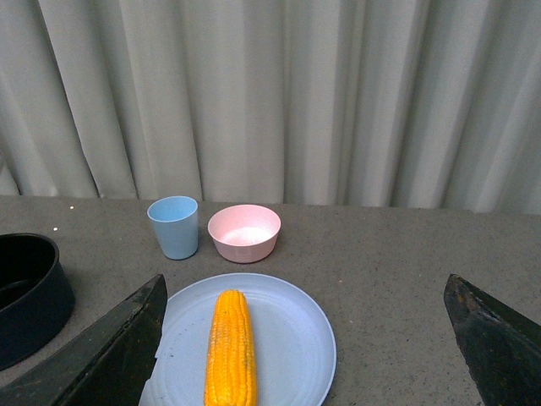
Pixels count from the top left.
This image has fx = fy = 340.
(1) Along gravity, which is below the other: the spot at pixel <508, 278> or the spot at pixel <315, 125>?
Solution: The spot at pixel <508, 278>
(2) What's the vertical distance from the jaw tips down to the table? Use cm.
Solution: 28.0 cm
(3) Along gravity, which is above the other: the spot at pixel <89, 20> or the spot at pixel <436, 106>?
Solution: The spot at pixel <89, 20>
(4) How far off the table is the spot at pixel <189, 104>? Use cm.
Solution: 20.3 cm
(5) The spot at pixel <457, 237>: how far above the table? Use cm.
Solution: 0.0 cm
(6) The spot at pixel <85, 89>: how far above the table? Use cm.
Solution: 23.6 cm
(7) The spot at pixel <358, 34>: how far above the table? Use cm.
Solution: 31.6 cm
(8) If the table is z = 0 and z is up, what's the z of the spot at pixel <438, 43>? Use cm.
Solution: 30.4 cm
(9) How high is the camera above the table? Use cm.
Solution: 35.0 cm
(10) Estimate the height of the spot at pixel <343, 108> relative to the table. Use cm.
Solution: 19.5 cm
